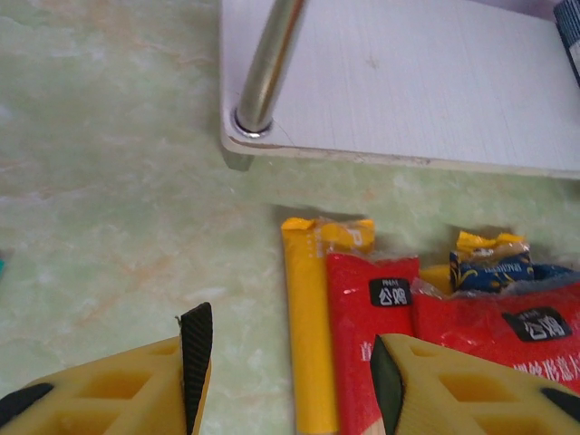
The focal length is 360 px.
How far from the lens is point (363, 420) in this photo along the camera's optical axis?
0.747 feet

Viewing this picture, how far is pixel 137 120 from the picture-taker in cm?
29.5

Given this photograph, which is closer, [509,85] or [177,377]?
[177,377]

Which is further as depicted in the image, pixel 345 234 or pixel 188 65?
pixel 188 65

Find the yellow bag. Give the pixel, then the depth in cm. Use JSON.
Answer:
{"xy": [308, 335], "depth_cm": 25.7}

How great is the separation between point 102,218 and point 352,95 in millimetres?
215

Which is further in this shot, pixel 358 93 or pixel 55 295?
pixel 358 93

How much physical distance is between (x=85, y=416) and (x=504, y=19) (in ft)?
1.62

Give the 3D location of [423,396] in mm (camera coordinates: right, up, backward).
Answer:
(24, -32, -64)

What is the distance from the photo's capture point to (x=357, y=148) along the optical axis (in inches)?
10.72

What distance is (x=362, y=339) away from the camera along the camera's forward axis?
0.24m

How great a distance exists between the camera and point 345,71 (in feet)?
0.96

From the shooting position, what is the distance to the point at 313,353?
25.3 cm

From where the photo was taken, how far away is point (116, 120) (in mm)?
290

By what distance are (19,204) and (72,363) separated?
0.12 meters

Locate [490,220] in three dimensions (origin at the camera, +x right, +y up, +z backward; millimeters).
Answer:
(215, -4, -379)

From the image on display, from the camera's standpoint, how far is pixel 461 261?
0.30m

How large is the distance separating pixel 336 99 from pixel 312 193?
0.09m
